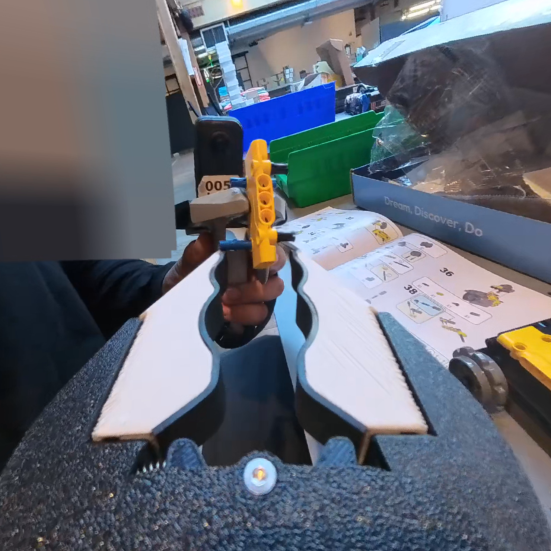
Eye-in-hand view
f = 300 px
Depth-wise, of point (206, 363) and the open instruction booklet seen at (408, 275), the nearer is point (206, 363).
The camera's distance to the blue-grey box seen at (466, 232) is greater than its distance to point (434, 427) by 26.5cm.
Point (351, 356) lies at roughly 8.1cm from the camera.
